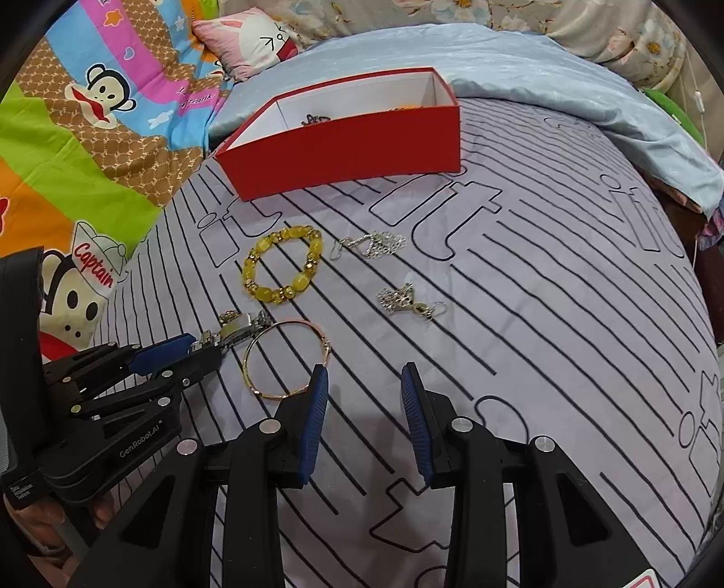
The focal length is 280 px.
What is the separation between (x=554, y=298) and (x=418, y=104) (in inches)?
12.60

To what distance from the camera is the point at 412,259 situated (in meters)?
0.19

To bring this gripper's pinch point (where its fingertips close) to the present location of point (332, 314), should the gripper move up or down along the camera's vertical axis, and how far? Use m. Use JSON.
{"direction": "up", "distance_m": 0.030}

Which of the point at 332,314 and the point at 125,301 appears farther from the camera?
the point at 125,301

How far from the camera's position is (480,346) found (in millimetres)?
147

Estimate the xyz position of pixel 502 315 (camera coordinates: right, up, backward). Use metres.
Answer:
(0.083, -0.006, -0.152)

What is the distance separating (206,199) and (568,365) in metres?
0.41

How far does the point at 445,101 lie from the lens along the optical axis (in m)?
0.23

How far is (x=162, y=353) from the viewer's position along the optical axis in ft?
0.52

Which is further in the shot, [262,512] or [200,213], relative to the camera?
[200,213]

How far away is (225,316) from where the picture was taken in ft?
0.65

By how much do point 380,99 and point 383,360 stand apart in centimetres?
35.0

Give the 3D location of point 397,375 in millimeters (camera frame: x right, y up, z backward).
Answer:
(19, -39, -151)

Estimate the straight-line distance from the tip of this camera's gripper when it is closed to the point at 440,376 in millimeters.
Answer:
43

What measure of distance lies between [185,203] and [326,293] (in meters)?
0.29

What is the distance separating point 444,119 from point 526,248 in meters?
0.12

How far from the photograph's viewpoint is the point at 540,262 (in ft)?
0.53

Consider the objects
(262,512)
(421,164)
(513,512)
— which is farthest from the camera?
(421,164)

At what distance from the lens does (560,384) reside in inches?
4.83

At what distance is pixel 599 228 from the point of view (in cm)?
16.1

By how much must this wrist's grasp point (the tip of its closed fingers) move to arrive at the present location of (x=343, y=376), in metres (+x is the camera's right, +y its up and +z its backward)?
(-0.012, -0.005, -0.028)

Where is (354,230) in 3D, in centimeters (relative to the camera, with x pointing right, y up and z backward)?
(-0.6, 5.7, -21.2)

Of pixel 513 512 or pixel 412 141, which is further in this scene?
pixel 412 141

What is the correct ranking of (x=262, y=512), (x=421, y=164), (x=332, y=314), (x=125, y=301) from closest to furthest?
(x=262, y=512), (x=332, y=314), (x=421, y=164), (x=125, y=301)

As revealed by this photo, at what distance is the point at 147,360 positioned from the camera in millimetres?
148

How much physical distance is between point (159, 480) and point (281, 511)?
0.324 feet

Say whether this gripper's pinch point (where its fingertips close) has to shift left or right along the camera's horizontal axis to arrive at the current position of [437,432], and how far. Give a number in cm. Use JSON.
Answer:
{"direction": "right", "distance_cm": 2.1}
